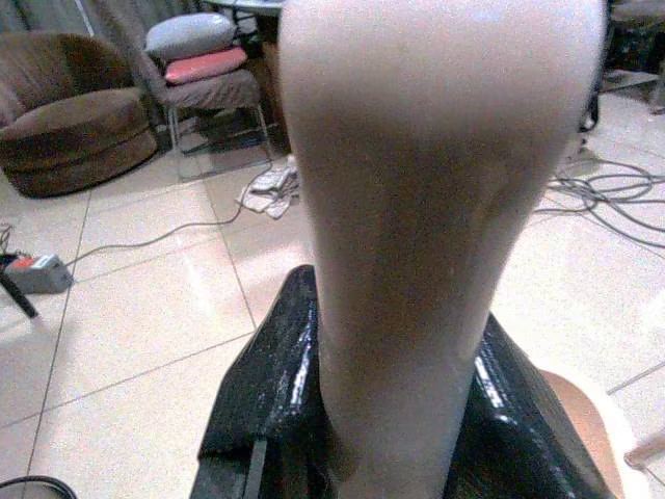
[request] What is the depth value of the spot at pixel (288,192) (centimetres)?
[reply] 154.7
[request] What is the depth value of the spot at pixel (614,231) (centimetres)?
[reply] 116.6
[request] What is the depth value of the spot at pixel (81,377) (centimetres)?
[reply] 101.7
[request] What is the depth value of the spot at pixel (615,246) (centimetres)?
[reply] 111.8
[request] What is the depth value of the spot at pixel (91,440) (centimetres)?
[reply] 88.5
